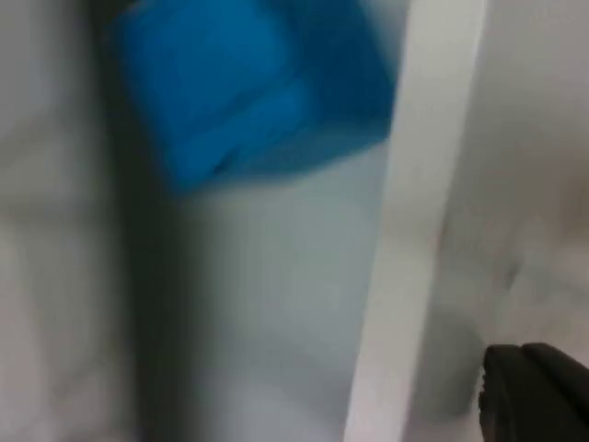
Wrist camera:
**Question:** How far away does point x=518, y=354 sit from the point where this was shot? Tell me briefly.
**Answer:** 0.112 m, roughly.

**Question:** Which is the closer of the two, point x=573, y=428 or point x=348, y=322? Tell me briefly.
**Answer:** Point x=573, y=428 is closer to the camera.

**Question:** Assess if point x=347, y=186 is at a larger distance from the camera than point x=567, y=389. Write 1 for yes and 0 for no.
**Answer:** 1

